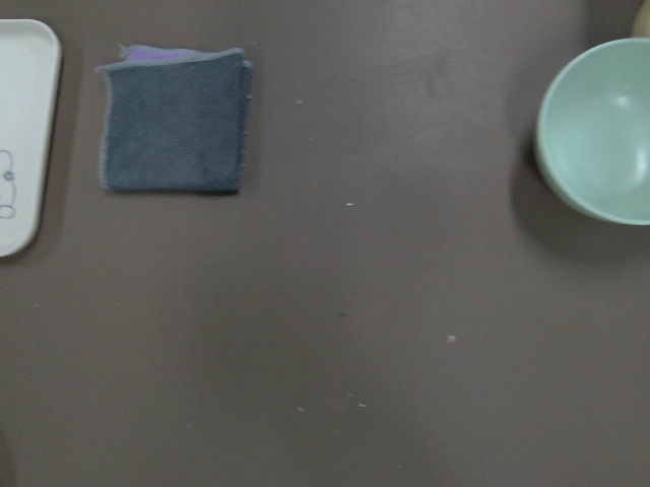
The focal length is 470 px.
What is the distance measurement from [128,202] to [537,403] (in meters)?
0.379

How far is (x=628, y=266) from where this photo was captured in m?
0.368

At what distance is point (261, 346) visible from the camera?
39.2 centimetres

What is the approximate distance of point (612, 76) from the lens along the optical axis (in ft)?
1.167

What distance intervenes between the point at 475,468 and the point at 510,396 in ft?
0.203

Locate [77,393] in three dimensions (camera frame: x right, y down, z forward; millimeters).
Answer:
(-214, 130, 403)

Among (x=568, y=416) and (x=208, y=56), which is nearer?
(x=568, y=416)

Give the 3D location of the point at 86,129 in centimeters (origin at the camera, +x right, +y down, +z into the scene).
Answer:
(-21.9, -10.3, 42.9)

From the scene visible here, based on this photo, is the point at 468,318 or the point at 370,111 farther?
the point at 370,111

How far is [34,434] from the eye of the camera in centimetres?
40.2

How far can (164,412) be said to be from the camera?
0.394 meters

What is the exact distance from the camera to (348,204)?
39.6 centimetres

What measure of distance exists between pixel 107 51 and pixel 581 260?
1.487 ft

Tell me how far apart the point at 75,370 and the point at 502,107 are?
0.427 metres

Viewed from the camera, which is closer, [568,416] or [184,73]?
[568,416]

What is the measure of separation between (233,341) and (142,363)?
0.081 meters

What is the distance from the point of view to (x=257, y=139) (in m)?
0.411

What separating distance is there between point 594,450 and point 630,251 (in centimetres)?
15.7

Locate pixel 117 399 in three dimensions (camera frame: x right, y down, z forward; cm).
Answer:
(-17.8, 13.4, 39.9)

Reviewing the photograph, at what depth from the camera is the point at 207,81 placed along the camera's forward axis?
0.411 meters

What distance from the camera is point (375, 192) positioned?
39.5cm
